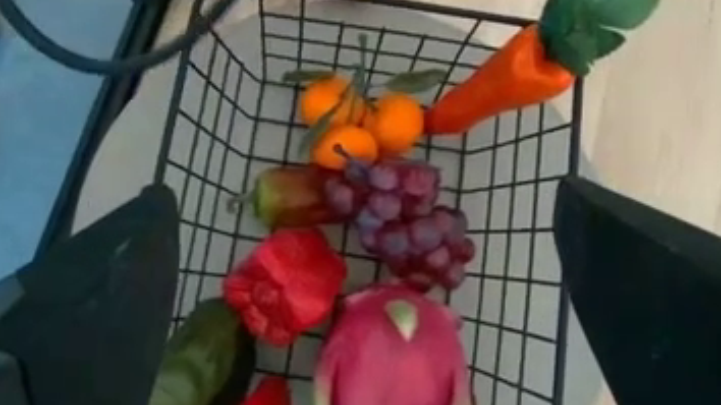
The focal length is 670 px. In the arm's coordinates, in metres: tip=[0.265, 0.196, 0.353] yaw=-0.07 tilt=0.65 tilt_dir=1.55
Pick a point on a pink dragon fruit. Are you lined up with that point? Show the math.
Pink dragon fruit: pixel (396, 395)
Going straight down, the gripper lands at: (327, 283)
Offset right in the image ≈ 0.034 m
Offset up in the image ≈ -0.058 m
Image right, in the arm's axes = (cos(yaw), sin(yaw)) = (cos(-0.07), sin(-0.07)) = (0.998, -0.070)
Image up, in the arm's axes = (-sin(yaw), cos(yaw)) = (0.070, 0.998)
Move = offset right × image right + offset up × image up = 0.034 × (0.998, -0.070) + (-0.058) × (0.070, 0.998) = (0.030, -0.060) m
New position = tip + move = (0.265, 0.196) + (0.030, -0.060) = (0.295, 0.136) m
Distance to move = √(0.030² + (-0.060)²) = 0.067 m
Lined up (within 0.02 m)? 0.067 ≥ 0.02, so no
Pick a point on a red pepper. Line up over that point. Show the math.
Red pepper: pixel (282, 290)
Going straight down, the gripper lands at: (327, 283)
Offset right in the image ≈ -0.026 m
Offset up in the image ≈ -0.004 m
Image right, in the arm's axes = (cos(yaw), sin(yaw)) = (cos(-0.07), sin(-0.07)) = (0.998, -0.070)
Image up, in the arm's axes = (-sin(yaw), cos(yaw)) = (0.070, 0.998)
Move = offset right × image right + offset up × image up = -0.026 × (0.998, -0.070) + (-0.004) × (0.070, 0.998) = (-0.026, -0.002) m
New position = tip + move = (0.265, 0.196) + (-0.026, -0.002) = (0.239, 0.194) m
Distance to move = √((-0.026)² + (-0.002)²) = 0.026 m
Lined up before moving (within 0.02 m)? 0.026 ≥ 0.02, so no
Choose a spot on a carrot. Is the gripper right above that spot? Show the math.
Carrot: pixel (603, 5)
Going straight down, the gripper lands at: (327, 283)
Offset right in the image ≈ 0.140 m
Offset up in the image ≈ 0.132 m
Image right, in the arm's axes = (cos(yaw), sin(yaw)) = (cos(-0.07), sin(-0.07)) = (0.998, -0.070)
Image up, in the arm's axes = (-sin(yaw), cos(yaw)) = (0.070, 0.998)
Move = offset right × image right + offset up × image up = 0.140 × (0.998, -0.070) + 0.132 × (0.070, 0.998) = (0.149, 0.122) m
New position = tip + move = (0.265, 0.196) + (0.149, 0.122) = (0.414, 0.318) m
Distance to move = √(0.149² + 0.122²) = 0.193 m
Lined up (within 0.02 m)? 0.193 ≥ 0.02, so no
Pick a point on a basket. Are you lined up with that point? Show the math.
Basket: pixel (237, 129)
Going straight down, the gripper lands at: (327, 283)
Offset right in the image ≈ -0.063 m
Offset up in the image ≈ 0.112 m
Image right, in the arm's axes = (cos(yaw), sin(yaw)) = (cos(-0.07), sin(-0.07)) = (0.998, -0.070)
Image up, in the arm's axes = (-sin(yaw), cos(yaw)) = (0.070, 0.998)
Move = offset right × image right + offset up × image up = -0.063 × (0.998, -0.070) + 0.112 × (0.070, 0.998) = (-0.055, 0.116) m
New position = tip + move = (0.265, 0.196) + (-0.055, 0.116) = (0.210, 0.312) m
Distance to move = √((-0.055)² + 0.116²) = 0.128 m
Lined up (within 0.02 m)? 0.128 ≥ 0.02, so no
